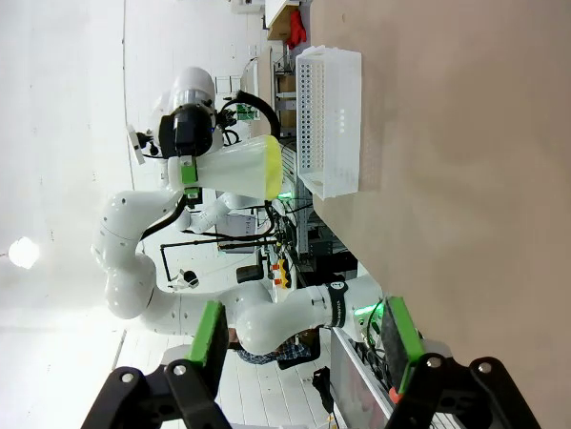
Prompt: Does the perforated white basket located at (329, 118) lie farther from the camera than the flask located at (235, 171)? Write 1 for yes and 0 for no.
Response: 1

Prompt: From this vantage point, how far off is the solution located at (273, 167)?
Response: 52.3cm.

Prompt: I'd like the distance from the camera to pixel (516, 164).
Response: 27.0cm.

